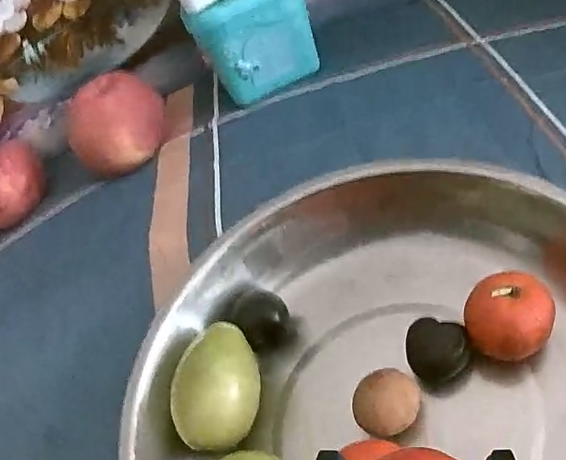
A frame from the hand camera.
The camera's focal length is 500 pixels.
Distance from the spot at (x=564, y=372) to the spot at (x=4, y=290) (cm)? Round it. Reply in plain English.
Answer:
The vector from the spot at (x=4, y=290) to the spot at (x=564, y=372) has a length of 38 centimeters.
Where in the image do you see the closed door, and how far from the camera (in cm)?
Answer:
No closed door in view, so I can't say.
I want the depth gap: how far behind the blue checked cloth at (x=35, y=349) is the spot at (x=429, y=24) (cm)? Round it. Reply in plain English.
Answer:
Behind the blue checked cloth at (x=35, y=349), at a greater camera distance, sits the spot at (x=429, y=24), by 7 centimeters.
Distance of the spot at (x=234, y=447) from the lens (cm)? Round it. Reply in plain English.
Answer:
The spot at (x=234, y=447) sits 20 centimeters from the camera.
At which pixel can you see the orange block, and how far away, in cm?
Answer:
The camera can't see the orange block from here.
